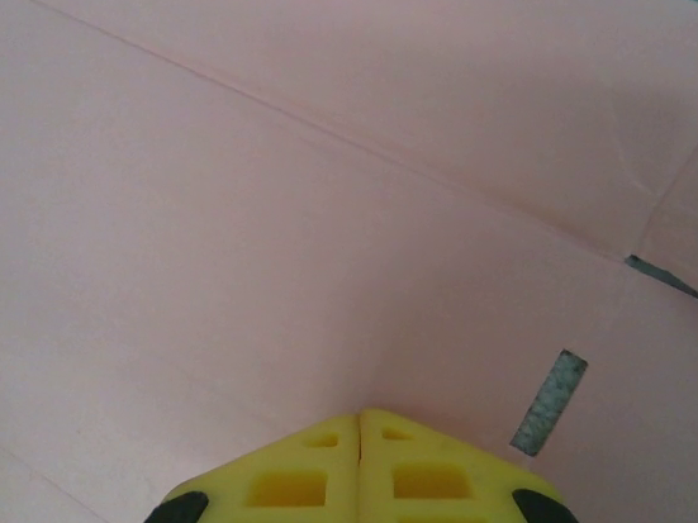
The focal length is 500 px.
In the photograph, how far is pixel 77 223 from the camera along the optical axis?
11.3 cm

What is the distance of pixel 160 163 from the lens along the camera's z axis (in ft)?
0.348

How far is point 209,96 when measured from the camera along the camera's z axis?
0.102m

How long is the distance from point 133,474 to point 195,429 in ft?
0.066

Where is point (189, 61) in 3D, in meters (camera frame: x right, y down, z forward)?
(-0.033, -0.042, 0.103)

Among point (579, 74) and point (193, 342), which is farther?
point (193, 342)

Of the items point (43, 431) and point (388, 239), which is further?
point (43, 431)

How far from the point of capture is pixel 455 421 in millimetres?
93

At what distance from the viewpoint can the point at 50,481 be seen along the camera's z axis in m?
0.120

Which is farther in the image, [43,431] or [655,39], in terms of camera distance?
[43,431]

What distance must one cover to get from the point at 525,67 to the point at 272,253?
2.31 inches

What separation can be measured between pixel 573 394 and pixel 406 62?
68mm

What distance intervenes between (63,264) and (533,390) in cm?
10.5

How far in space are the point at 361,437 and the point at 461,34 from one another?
0.072 metres

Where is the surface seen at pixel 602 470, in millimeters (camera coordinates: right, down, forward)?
(45, 37, 87)

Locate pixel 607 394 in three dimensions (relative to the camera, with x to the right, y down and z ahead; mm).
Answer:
(45, 23, 86)

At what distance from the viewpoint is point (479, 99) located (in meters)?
0.088

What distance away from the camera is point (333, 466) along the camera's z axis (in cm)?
7.2

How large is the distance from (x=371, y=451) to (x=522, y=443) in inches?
1.27

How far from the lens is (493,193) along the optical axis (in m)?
0.089

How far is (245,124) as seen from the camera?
0.100 metres
